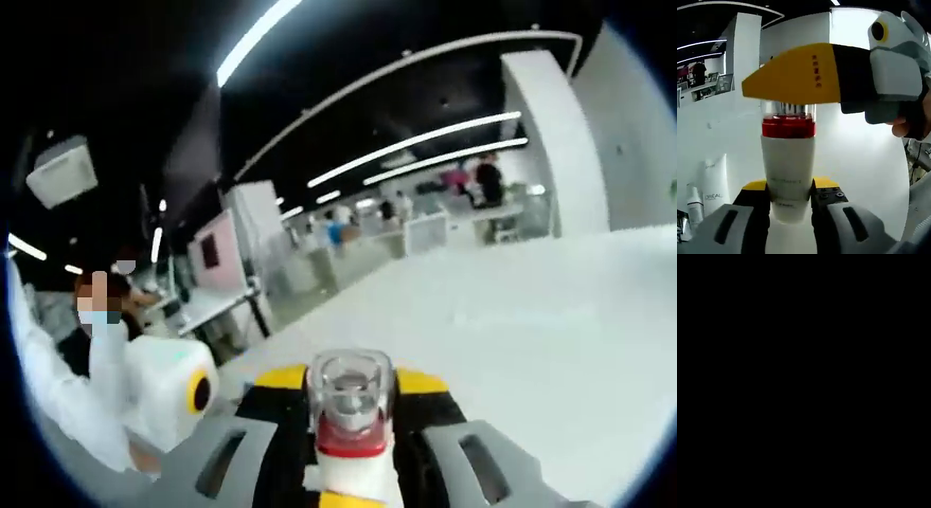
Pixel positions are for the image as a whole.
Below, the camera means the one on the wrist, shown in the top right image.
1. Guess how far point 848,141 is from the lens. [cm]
29.5 centimeters.
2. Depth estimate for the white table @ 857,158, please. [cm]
Close to 23.8 centimeters.
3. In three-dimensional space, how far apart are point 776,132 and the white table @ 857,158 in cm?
roughly 23.8 centimeters
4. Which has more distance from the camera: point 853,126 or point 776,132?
Point 853,126 is the farther one.
